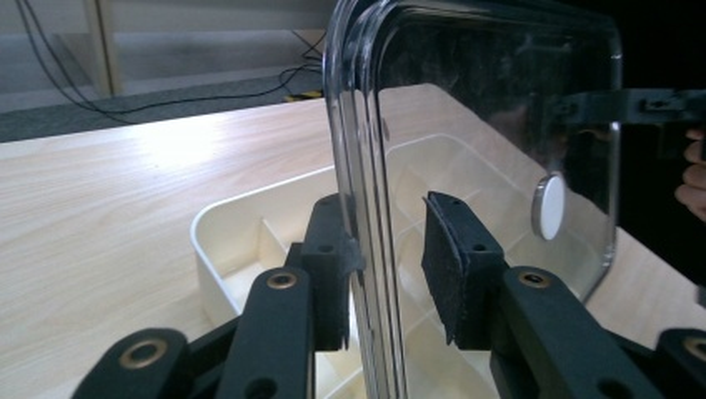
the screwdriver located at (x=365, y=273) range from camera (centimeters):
Not found
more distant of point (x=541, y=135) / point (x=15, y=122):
point (x=15, y=122)
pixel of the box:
(x=215, y=241)
